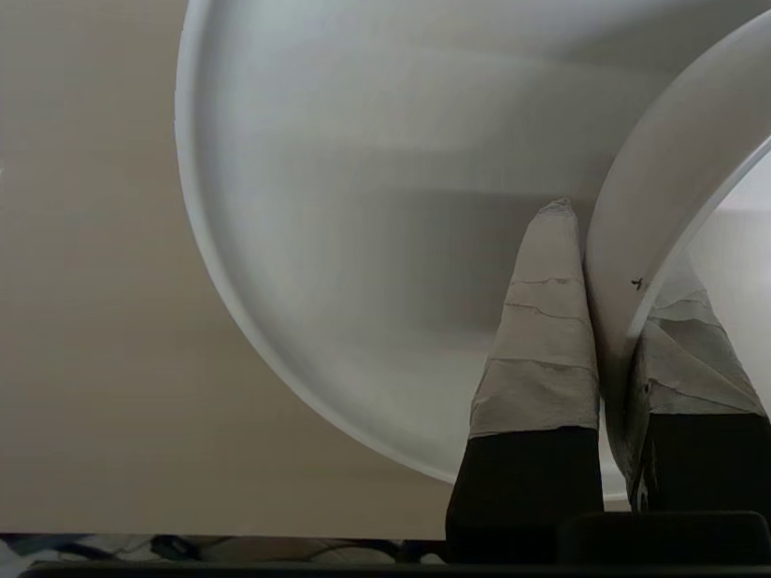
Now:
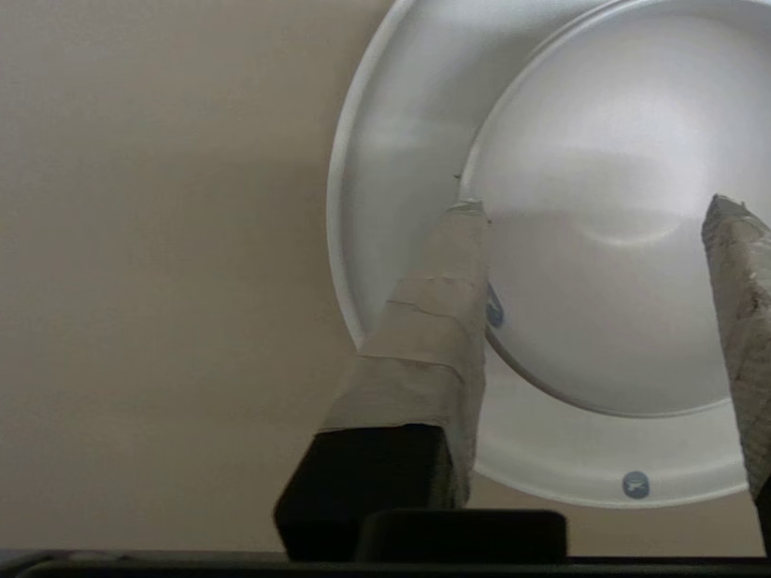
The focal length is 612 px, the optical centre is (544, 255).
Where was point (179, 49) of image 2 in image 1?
[0, 7]
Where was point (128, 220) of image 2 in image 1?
out of view
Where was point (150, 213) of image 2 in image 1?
[11, 193]
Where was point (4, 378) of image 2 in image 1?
out of view
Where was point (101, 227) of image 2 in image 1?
out of view
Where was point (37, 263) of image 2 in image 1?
out of view
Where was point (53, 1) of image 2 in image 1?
out of view
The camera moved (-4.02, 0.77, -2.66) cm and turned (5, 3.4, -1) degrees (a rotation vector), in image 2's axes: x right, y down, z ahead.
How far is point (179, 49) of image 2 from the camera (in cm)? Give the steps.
In image 1: (0, 7)
Lens distortion: small
Without the rotation = (0, 7) rotated by (-5, -3.4, 1) degrees = (-45, 45)
Shift in x = -45 − 179 = -224 px
Pixels from centre = -45 − 544 = -589 px
Depth = (focal length × move right − pixels from centre × move ahead) ÷ shift = (612 × (-4.02) − (-589) × (-2.66)) ÷ (-224) = (-2460.24 − 1566.74) ÷ (-224) = -4026.98 ÷ (-224) = 18.0 cm
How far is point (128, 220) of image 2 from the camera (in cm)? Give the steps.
In image 1: out of view, so can't triangulate
Estimated depth ≈ 19.6 cm
